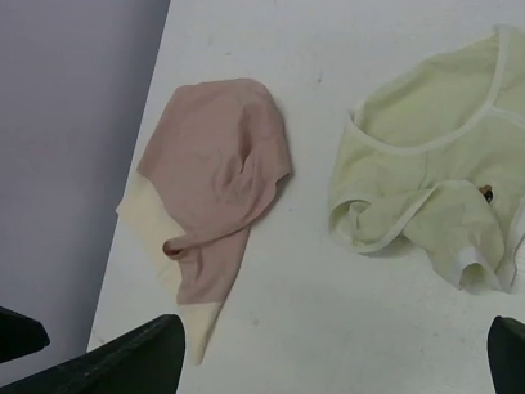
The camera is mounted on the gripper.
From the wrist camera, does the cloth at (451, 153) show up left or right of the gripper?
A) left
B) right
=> B) right
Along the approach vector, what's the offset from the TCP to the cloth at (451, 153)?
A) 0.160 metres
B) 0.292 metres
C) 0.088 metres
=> B) 0.292 metres
